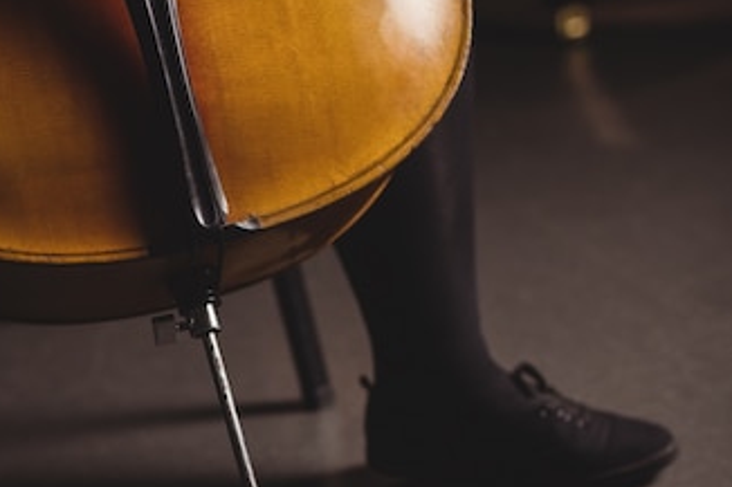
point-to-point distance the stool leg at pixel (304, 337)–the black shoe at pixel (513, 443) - 0.3 m.
